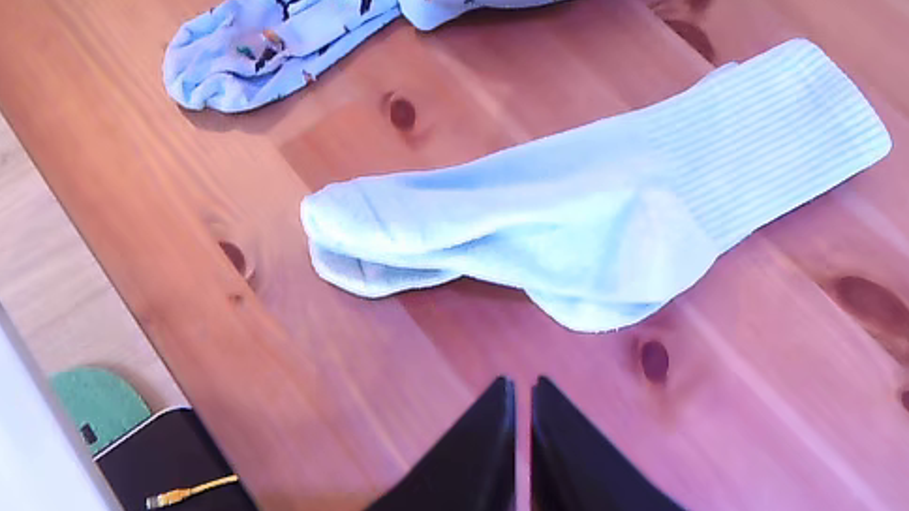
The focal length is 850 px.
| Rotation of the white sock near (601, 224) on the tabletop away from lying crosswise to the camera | 25 deg |
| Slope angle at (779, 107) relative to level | 14 deg |
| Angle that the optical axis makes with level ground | 65 deg |
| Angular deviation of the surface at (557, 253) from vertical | 54 deg |
